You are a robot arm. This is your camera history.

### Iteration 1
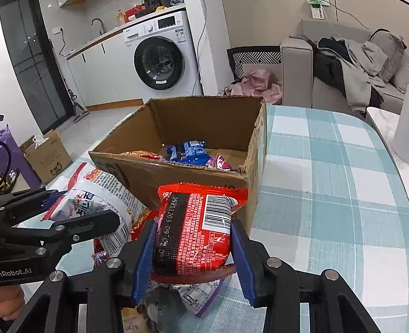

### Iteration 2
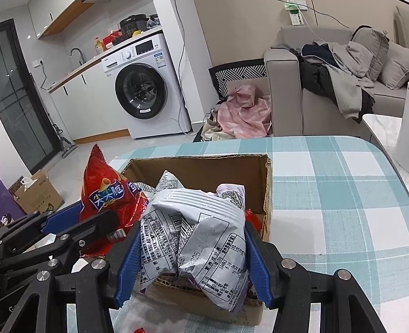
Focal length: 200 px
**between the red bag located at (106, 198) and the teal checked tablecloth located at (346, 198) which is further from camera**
The teal checked tablecloth sits farther back.

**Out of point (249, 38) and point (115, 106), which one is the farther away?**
It would be point (115, 106).

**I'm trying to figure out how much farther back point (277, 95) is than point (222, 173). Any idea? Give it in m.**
Roughly 0.794 m farther from the camera.

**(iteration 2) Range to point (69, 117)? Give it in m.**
2.065 m, roughly.

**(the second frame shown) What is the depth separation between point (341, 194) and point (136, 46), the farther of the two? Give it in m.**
Estimated 1.010 m.

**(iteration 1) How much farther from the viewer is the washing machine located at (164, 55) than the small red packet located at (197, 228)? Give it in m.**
The washing machine located at (164, 55) is 1.459 m farther back.

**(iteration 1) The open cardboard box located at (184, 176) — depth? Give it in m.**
About 0.178 m.

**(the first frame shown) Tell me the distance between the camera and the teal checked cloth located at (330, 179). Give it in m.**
0.264 m from the camera.

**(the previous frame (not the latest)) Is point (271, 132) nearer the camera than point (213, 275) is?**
no

